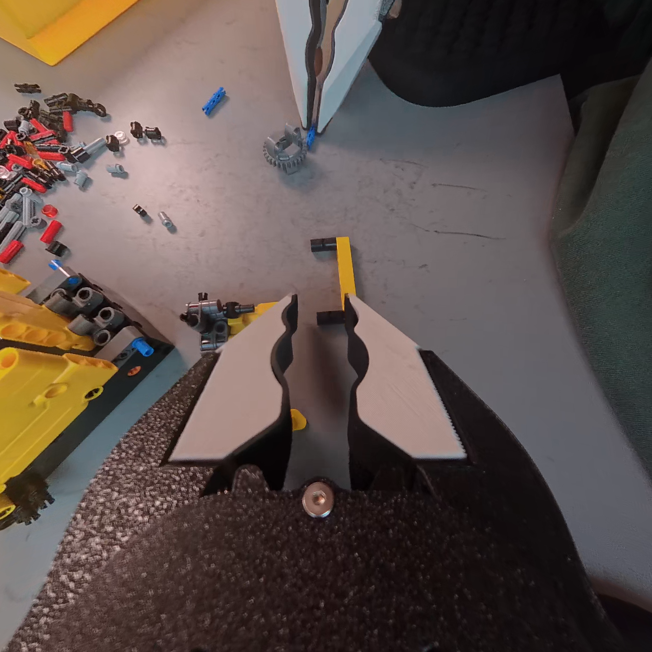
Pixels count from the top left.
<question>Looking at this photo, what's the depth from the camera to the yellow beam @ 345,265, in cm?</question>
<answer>16.5</answer>
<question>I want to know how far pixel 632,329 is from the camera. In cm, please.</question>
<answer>14.0</answer>
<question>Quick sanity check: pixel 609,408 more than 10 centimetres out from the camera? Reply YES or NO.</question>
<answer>YES</answer>
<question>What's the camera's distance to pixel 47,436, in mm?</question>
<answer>110</answer>
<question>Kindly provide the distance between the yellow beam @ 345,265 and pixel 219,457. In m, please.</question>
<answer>0.127</answer>
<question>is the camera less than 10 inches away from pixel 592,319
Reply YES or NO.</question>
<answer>YES</answer>
